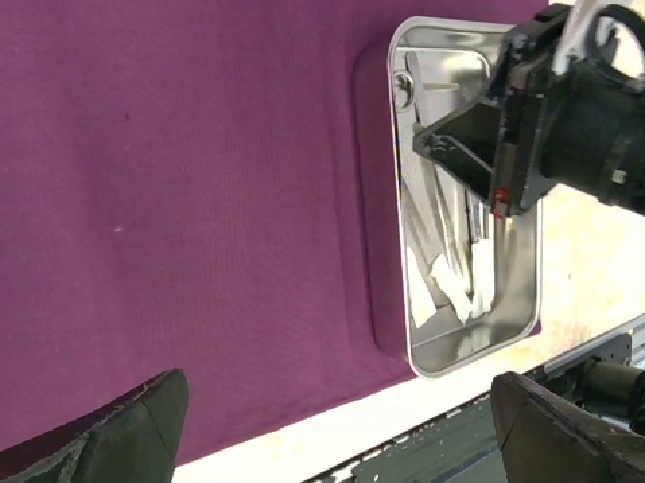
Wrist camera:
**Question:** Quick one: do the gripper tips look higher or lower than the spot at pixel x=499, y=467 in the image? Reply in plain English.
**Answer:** The gripper tips are higher in the image.

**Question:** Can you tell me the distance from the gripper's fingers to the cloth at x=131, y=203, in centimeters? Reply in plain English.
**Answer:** It's 18.9 cm.

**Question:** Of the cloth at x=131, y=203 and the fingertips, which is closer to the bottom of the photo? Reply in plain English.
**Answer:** The fingertips are closer to the bottom edge than the cloth at x=131, y=203.

